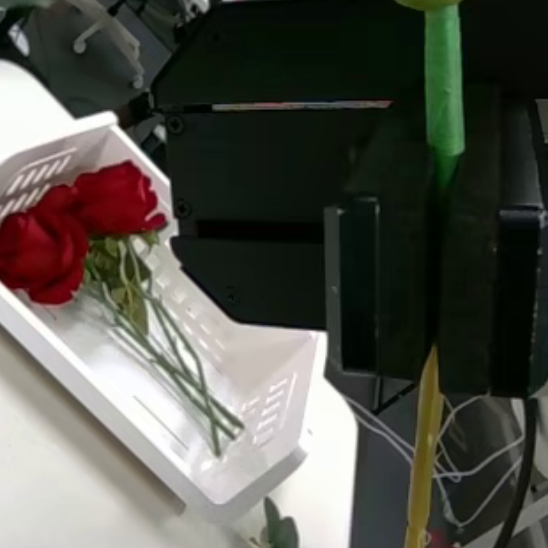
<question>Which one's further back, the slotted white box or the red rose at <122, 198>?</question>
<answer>The slotted white box.</answer>
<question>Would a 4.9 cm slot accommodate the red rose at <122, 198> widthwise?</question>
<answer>No.</answer>
